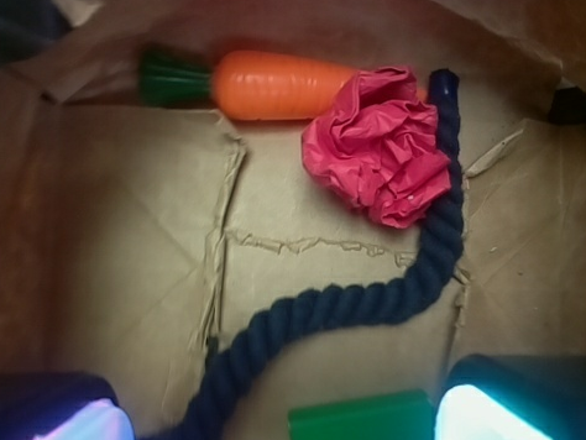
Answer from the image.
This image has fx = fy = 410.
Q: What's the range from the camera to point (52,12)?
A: 98 millimeters
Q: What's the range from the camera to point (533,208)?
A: 187 millimeters
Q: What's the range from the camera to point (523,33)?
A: 144 millimeters
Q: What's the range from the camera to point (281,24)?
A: 176 millimeters
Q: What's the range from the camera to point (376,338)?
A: 180 millimeters
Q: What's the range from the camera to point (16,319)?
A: 167 millimeters
